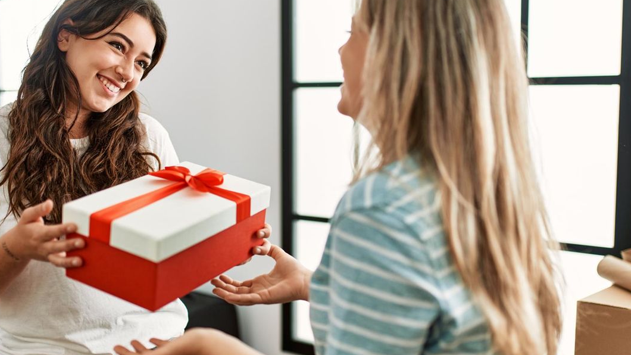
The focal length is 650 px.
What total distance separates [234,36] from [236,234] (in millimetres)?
1439

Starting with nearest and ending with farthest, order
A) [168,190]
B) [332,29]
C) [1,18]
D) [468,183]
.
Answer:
[468,183], [168,190], [332,29], [1,18]

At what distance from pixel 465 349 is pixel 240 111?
185 centimetres

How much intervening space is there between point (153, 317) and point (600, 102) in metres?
1.32

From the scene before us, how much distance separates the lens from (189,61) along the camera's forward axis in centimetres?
254

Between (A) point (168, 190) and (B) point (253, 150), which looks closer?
(A) point (168, 190)

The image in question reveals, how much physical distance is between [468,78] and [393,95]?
83 mm

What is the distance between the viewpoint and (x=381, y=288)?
0.62 m

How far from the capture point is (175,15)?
2564 mm

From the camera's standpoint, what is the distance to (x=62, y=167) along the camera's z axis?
1165mm

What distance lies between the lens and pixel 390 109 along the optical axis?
70 centimetres

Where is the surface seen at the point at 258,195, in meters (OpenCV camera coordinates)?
(-0.10, 0.03, 1.16)

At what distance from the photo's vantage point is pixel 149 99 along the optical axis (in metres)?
2.70

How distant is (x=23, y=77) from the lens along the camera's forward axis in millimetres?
1243

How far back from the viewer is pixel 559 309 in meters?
0.80

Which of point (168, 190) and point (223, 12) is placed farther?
point (223, 12)

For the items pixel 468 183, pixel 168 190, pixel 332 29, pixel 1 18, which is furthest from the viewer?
pixel 1 18

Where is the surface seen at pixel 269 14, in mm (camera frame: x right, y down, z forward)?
(-160, -574, 2323)

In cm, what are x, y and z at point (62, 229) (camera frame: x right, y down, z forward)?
(-36, 7, 94)

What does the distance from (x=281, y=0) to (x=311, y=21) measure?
0.13 meters

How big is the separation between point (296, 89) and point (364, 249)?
5.70 feet

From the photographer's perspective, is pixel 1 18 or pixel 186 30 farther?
pixel 1 18

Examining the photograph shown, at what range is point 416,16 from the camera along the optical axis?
71 centimetres
